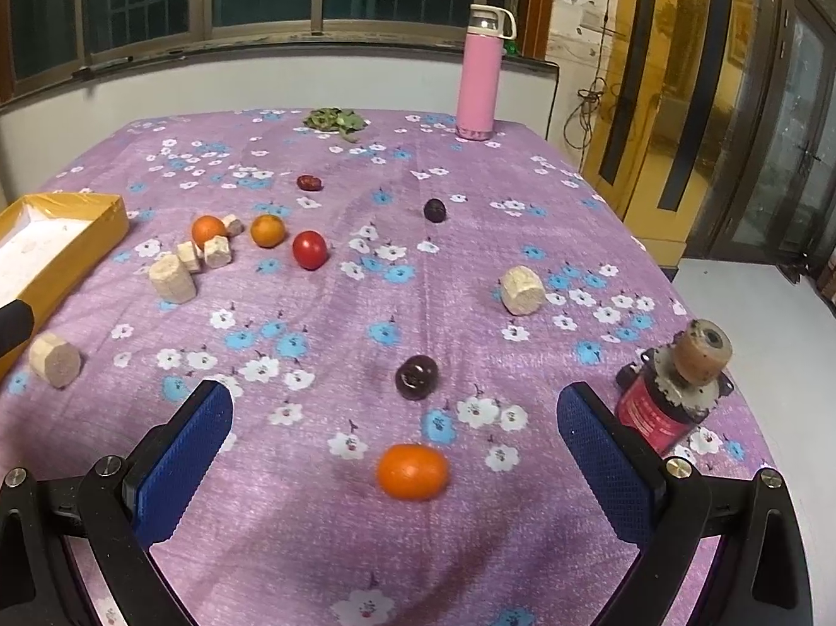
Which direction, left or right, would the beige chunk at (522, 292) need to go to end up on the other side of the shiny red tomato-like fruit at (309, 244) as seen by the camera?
left
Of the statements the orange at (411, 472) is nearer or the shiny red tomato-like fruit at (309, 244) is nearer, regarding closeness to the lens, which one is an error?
the shiny red tomato-like fruit is nearer
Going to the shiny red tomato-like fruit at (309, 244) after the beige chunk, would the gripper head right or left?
left
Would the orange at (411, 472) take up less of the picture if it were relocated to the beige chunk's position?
yes
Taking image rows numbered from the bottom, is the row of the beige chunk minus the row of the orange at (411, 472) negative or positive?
positive
